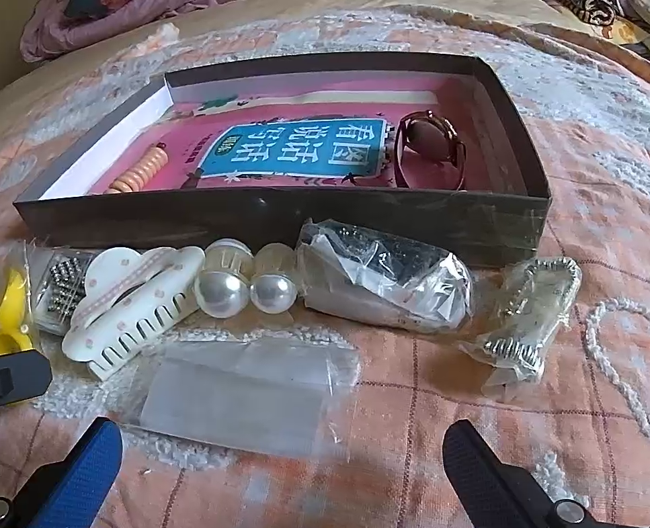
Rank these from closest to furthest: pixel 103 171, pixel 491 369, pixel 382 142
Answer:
pixel 491 369, pixel 382 142, pixel 103 171

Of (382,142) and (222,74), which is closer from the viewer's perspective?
(382,142)

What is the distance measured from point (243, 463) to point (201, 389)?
31mm

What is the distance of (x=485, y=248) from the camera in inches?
6.89

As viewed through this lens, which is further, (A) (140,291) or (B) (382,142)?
(B) (382,142)

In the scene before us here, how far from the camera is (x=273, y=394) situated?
5.18 inches

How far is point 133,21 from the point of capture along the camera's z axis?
1.25m

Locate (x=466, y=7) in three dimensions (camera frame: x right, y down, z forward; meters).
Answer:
(0.346, -0.614, 0.802)

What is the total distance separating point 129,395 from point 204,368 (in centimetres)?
3.9

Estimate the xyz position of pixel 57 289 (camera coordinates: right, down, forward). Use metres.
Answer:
(-0.136, 0.010, 0.180)

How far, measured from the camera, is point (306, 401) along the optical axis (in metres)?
0.13

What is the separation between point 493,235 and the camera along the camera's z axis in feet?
0.55

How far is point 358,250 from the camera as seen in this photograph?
16.1cm

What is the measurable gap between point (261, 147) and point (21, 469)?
0.790 feet

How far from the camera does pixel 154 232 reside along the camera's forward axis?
20.5cm

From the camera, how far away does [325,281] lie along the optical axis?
6.41 inches

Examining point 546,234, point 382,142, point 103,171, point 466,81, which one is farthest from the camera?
point 466,81

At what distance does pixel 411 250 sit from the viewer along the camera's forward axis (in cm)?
16.4

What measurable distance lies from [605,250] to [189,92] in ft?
1.25

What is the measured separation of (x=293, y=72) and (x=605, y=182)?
0.28m

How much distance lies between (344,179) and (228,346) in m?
0.13

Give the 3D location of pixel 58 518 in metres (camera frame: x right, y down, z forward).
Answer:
(-0.055, 0.053, 0.061)

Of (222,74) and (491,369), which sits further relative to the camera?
(222,74)
